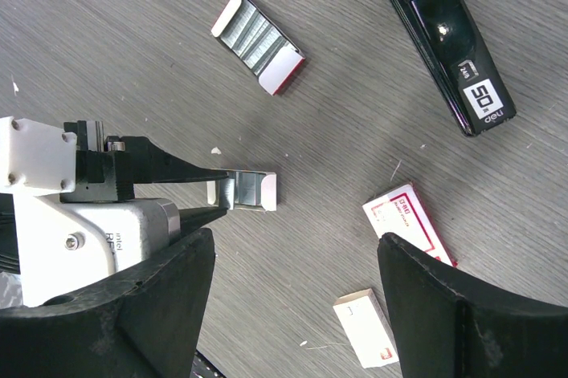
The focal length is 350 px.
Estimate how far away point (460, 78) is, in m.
0.184
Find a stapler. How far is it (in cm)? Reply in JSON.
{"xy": [454, 59], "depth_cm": 18.1}
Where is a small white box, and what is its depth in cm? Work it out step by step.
Pixel: (365, 325)
Edges: (351, 294), (384, 365)
Size in pixels = sqrt((384 - 351)^2 + (365 - 294)^2) = 78 px
Real size: about 5.8 cm
Distance = focal length * real size / size in pixels = 350 * 5.8 / 78 = 26.0 cm
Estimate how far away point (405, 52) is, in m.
0.230
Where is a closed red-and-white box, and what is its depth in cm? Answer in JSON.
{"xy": [408, 221], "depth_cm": 23.3}
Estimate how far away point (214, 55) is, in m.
0.285
